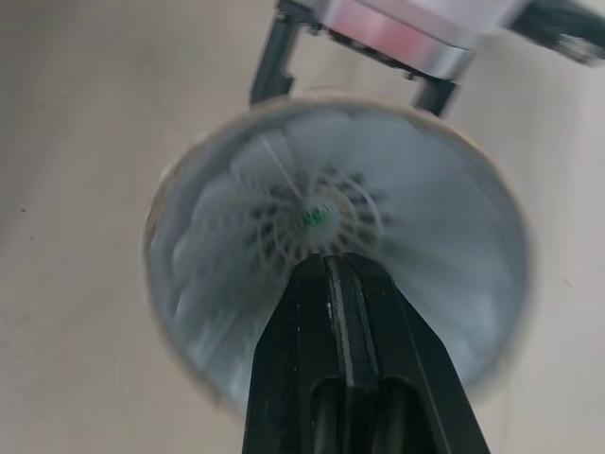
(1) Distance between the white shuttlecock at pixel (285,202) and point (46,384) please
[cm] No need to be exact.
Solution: approx 14 cm
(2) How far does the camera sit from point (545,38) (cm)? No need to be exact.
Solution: Depth: 11 cm.
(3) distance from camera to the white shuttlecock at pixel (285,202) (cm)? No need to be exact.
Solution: Depth: 12 cm.
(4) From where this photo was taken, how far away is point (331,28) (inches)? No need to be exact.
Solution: Around 4 in.
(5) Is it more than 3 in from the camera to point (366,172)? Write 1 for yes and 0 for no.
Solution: 1
